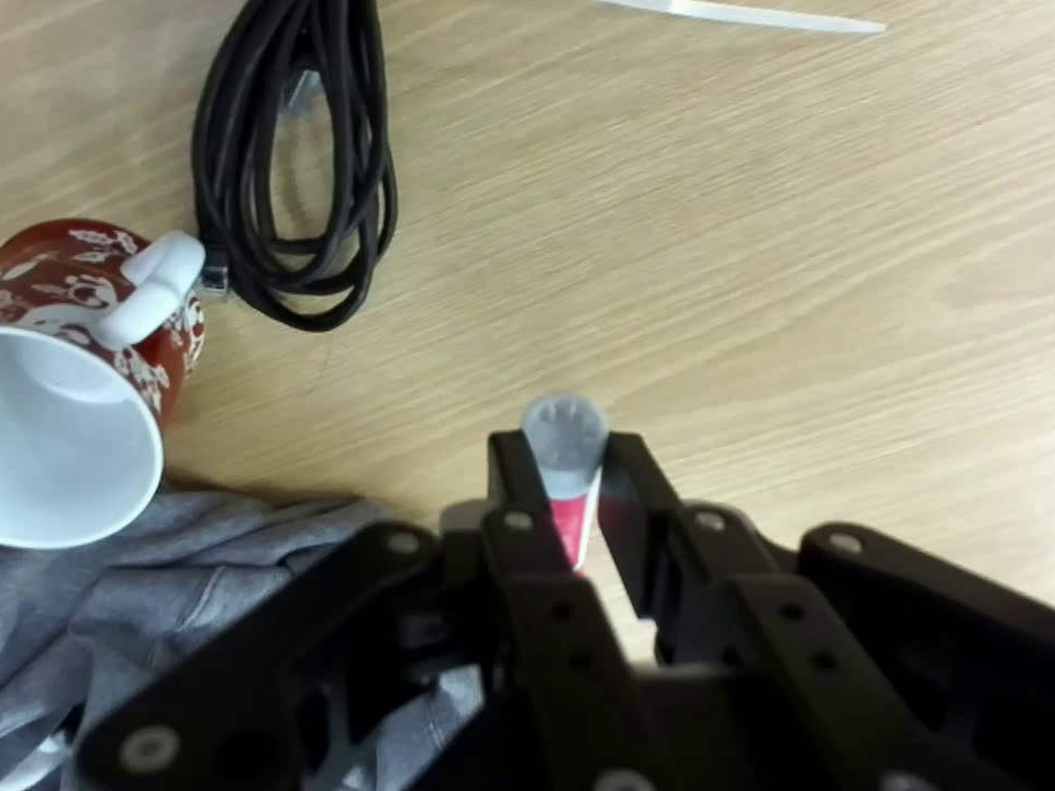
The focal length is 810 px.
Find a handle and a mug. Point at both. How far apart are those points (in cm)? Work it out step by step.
Handle: pixel (164, 267), depth ≈ 26.2 cm
Mug: pixel (22, 404), depth ≈ 33.6 cm
Gap in the image plane ≈ 9.4 cm
Depth gap = 33.6 − 26.2 = 7.4 cm
Distance = √(gap in the image plane² + depth gap²) = √(9.4² + 7.4²) = 12.0 cm
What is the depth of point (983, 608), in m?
0.104
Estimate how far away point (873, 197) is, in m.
0.340
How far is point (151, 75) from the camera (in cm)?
29.6
